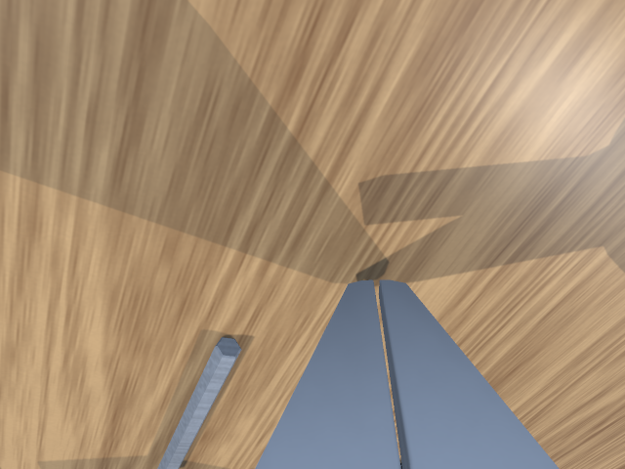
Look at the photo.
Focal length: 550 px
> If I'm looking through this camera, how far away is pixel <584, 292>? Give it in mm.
113 millimeters.
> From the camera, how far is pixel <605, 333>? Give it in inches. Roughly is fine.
5 inches.
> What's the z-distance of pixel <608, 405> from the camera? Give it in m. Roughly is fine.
0.15 meters.
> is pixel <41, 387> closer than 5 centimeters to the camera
Nope.
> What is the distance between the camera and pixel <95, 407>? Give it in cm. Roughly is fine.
12 centimeters.
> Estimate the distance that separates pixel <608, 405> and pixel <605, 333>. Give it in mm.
40 millimeters.
